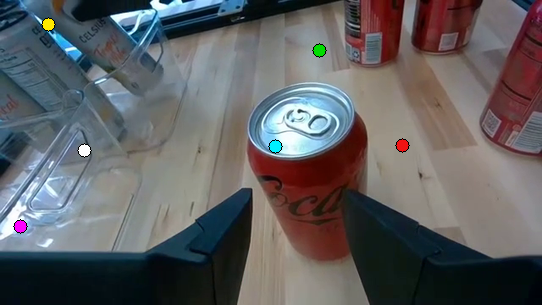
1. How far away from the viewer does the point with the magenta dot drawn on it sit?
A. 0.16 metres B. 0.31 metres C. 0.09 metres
B.
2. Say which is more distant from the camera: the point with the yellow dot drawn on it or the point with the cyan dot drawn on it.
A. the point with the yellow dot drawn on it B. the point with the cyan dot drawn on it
A.
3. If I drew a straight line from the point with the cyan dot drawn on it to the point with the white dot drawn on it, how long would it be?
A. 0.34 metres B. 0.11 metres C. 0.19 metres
C.
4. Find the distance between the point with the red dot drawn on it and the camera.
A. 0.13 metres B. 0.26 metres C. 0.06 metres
B.
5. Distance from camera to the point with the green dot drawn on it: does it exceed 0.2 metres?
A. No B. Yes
B.
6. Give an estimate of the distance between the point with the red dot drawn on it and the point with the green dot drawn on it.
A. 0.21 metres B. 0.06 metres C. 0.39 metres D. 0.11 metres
A.
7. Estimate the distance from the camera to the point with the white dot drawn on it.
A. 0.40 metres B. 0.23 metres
B.
